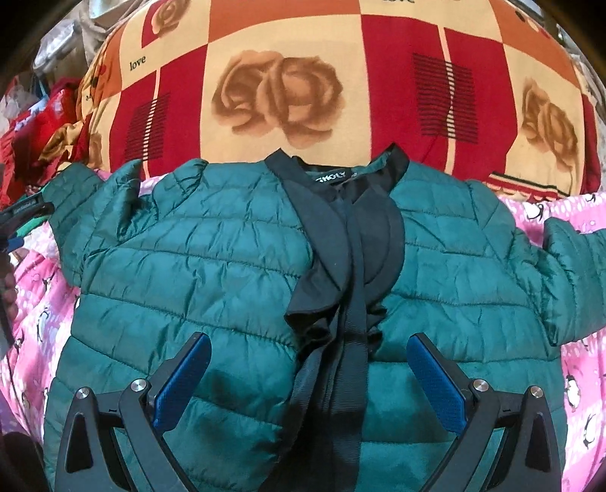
Input: Depth to the dark green quilted jacket seen at (197, 273), please.
(A) 274 mm
(B) 162 mm
Output: (B) 162 mm
Input: Camera-to-pixel (192, 313) range?
(A) 53 mm
(B) 87 mm
(C) 33 mm
(D) 143 mm
Output: (D) 143 mm
Input: Say the depth of pixel (460, 249).
(A) 123 mm
(B) 181 mm
(C) 266 mm
Output: (B) 181 mm
Input: Compute the depth of pixel (427, 346) in camera coordinates.
(A) 190 mm
(B) 90 mm
(C) 42 mm
Output: (B) 90 mm
Input: Tell me the distance from the viewpoint to pixel (405, 380).
(A) 113 mm
(B) 243 mm
(C) 53 mm
Output: (A) 113 mm
Input: Let me know the depth of pixel (436, 396).
(A) 159 mm
(B) 73 mm
Output: (B) 73 mm
Input: Order pixel (319, 150) and pixel (352, 414) by distance to the camera: which is closest?
(A) pixel (352, 414)
(B) pixel (319, 150)
Output: (A) pixel (352, 414)
